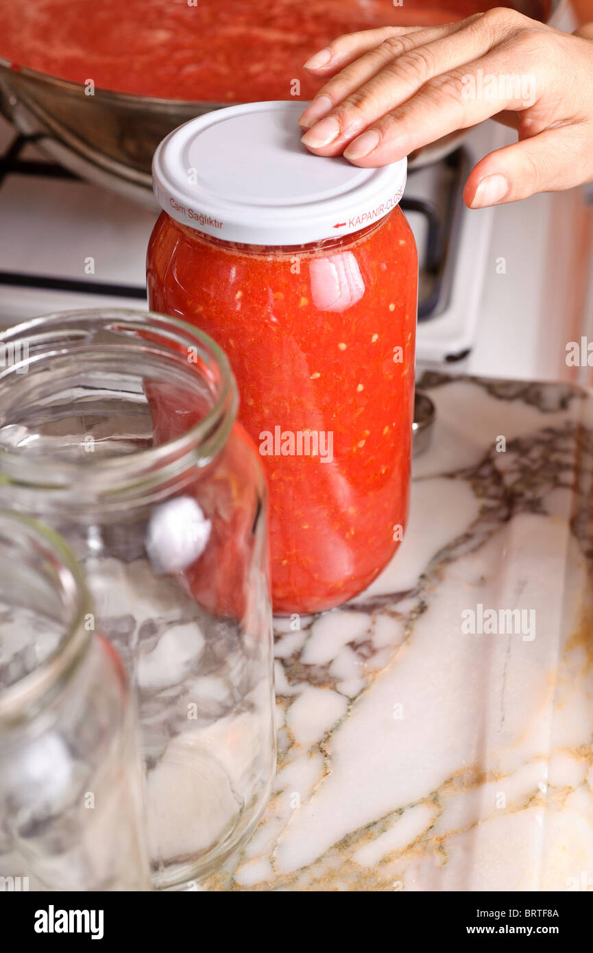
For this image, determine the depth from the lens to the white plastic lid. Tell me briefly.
About 494mm from the camera.
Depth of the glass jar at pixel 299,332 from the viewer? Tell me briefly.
The glass jar at pixel 299,332 sits about 506mm away.
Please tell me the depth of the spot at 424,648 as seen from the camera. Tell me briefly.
About 593mm from the camera.
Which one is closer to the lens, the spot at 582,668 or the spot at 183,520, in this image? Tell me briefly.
That would be the spot at 183,520.
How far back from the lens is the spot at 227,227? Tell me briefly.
Close to 480mm.
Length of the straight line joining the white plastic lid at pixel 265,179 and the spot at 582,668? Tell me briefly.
Somewhere around 235mm.
